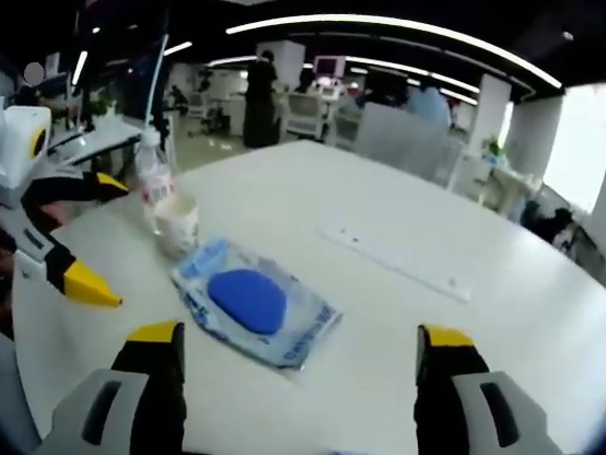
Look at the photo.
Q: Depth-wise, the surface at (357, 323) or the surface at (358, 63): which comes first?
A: the surface at (357, 323)
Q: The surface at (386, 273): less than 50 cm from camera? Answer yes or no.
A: yes
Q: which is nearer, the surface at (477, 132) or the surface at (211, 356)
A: the surface at (211, 356)
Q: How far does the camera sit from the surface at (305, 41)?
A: 432 cm
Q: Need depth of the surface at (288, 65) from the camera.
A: 443 cm
